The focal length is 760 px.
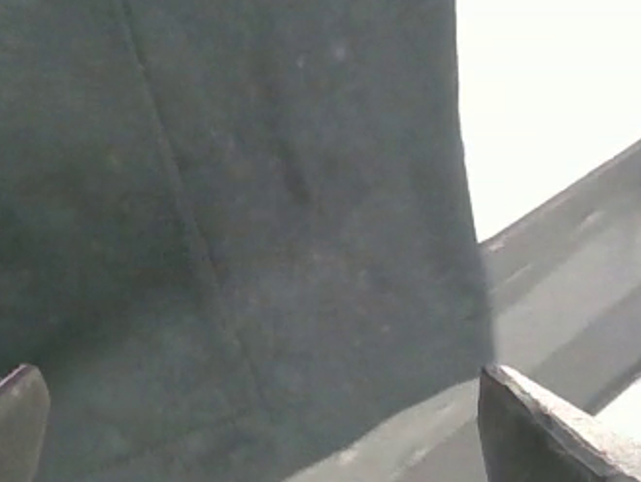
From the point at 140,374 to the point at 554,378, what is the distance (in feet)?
0.603

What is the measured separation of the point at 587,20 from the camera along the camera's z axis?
0.278m

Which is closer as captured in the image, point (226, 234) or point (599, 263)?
point (226, 234)

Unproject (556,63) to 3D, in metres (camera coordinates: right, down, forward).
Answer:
(0.084, -0.063, 0.274)

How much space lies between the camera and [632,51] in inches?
11.71

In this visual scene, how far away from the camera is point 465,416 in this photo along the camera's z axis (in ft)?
0.942

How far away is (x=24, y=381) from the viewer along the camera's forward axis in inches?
5.34

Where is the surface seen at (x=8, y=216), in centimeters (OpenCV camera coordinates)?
(-7.3, -0.6, 17.6)

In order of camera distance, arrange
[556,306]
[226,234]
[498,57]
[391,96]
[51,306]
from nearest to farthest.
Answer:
[51,306]
[226,234]
[391,96]
[498,57]
[556,306]

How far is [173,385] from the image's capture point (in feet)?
0.699

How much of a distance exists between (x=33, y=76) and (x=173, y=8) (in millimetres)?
38

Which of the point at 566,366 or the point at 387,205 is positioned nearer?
the point at 387,205

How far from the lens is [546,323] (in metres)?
0.303

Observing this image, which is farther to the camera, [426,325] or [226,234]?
[426,325]

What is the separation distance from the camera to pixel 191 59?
193 mm

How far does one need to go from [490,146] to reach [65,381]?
6.28 inches

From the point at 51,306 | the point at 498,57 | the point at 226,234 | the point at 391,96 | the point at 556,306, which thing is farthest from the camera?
the point at 556,306

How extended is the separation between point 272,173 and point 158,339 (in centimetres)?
5.6

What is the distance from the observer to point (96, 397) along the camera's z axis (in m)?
0.199

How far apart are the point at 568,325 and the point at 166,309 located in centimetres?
18.0

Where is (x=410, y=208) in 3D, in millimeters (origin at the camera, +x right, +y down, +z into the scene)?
(29, -10, 250)

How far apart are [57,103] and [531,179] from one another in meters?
0.175

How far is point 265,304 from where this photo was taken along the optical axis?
225 millimetres
